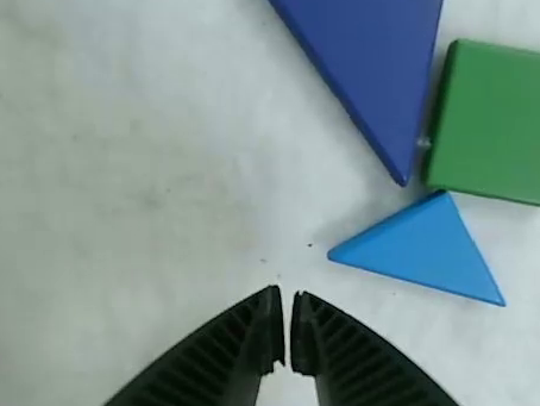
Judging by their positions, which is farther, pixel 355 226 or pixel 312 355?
pixel 355 226

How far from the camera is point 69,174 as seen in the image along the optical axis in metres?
0.15

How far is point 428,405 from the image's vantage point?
0.289 feet

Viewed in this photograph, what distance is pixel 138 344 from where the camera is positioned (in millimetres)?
153

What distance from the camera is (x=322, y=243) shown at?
0.473ft

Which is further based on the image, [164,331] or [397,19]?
[164,331]

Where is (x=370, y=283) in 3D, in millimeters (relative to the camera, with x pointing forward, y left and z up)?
(145, -28, -22)

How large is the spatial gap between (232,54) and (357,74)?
32mm

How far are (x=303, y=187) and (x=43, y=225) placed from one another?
0.233 feet

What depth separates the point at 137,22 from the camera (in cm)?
14.0

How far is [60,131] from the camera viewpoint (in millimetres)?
146

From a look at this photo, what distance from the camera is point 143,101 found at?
0.469ft

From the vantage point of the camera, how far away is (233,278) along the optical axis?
14.8cm

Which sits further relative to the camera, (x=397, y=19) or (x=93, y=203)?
(x=93, y=203)

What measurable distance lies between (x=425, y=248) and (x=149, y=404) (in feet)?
0.25

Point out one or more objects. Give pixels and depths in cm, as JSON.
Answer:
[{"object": "dark blue triangle", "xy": [362, 45], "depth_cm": 12.9}, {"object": "light blue triangle", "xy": [427, 253], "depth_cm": 13.4}, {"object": "green square", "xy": [513, 123], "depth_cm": 12.6}]

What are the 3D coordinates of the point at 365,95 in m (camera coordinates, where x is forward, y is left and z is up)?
(0.131, -0.023, 0.026)
